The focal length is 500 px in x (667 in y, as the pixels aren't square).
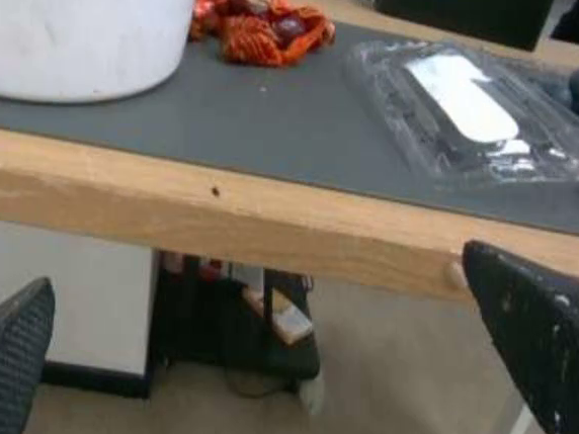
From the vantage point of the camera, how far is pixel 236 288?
1332 mm

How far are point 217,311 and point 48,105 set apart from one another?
1039 mm

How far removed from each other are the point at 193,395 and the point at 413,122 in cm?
97.2

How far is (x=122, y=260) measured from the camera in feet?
3.20

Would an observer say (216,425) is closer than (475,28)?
No

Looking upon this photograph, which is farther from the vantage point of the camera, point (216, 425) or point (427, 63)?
point (216, 425)

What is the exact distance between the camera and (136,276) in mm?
993

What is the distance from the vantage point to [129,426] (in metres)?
1.06

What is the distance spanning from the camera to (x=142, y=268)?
98.8 cm

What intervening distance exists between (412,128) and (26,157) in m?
0.23

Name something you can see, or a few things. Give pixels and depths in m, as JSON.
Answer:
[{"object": "lid", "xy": [463, 102], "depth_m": 0.335}]

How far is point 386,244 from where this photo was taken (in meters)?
0.24

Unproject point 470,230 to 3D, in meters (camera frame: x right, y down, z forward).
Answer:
(0.090, 0.005, 0.266)

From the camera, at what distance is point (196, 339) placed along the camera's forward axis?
46.57 inches

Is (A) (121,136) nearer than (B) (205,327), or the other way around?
(A) (121,136)

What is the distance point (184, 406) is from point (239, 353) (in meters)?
0.16

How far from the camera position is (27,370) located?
0.10 m

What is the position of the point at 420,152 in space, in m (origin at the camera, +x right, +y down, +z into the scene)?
(0.076, -0.028, 0.309)
